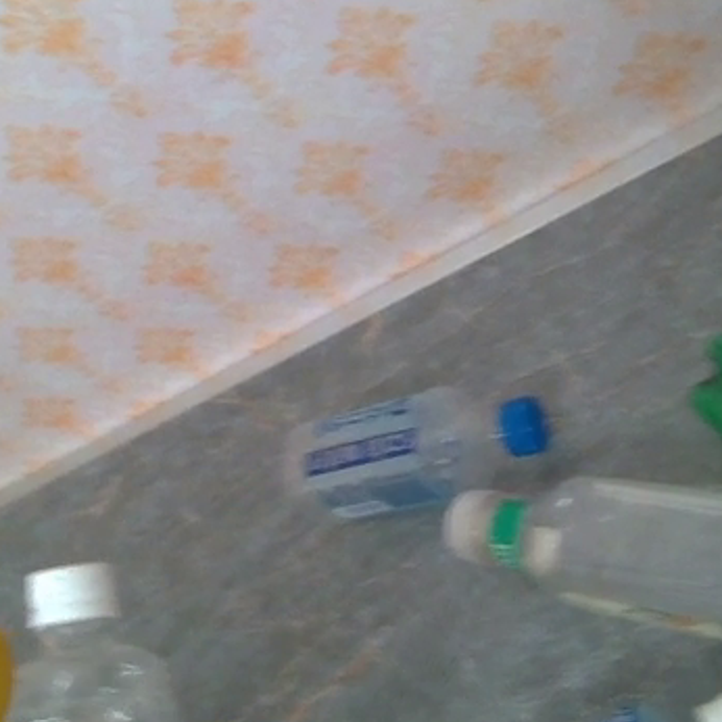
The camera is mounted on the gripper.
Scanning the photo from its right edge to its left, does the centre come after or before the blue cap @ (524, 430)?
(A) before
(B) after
(B) after

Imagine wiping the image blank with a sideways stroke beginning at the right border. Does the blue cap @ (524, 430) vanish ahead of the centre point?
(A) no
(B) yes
(B) yes

